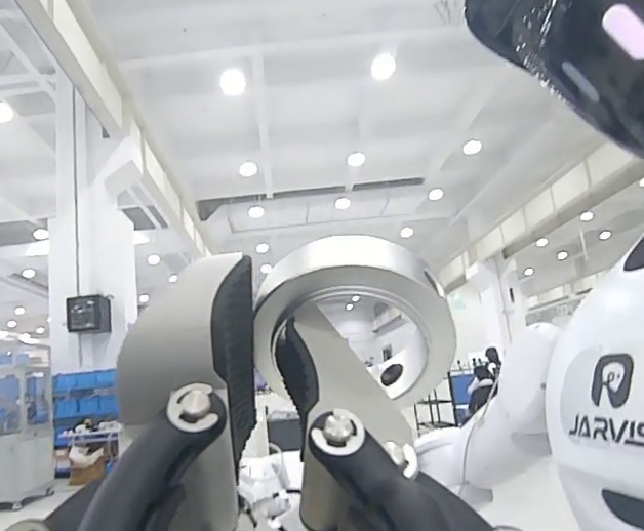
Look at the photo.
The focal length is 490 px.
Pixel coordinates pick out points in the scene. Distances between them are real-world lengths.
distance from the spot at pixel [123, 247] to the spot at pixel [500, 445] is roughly 7.17 m
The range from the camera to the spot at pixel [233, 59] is 6.40 m.
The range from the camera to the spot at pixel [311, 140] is 8.05 m.
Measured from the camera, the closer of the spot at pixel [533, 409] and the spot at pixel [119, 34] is the spot at pixel [533, 409].
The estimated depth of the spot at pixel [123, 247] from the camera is 7.01 m.
